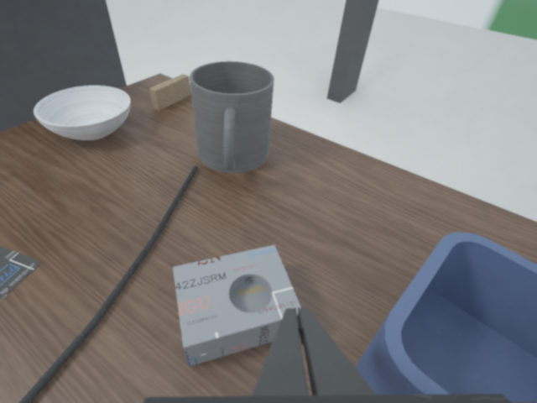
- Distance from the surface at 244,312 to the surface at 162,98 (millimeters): 355
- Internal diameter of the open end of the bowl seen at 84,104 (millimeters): 98
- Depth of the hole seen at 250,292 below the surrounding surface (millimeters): 12
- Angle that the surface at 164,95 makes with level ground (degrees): 90
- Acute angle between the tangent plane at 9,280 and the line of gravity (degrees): 90
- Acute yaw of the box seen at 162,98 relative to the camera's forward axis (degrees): 29
